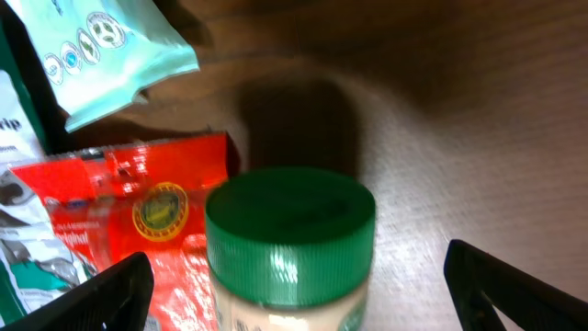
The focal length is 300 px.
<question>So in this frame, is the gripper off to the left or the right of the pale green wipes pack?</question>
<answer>right</answer>
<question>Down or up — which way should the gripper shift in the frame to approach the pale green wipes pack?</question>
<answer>up</answer>
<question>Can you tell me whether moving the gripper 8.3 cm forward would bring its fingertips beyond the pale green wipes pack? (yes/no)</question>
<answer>yes</answer>
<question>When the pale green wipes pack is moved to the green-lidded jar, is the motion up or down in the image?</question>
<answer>down</answer>
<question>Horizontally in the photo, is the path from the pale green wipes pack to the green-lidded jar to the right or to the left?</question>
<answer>right</answer>
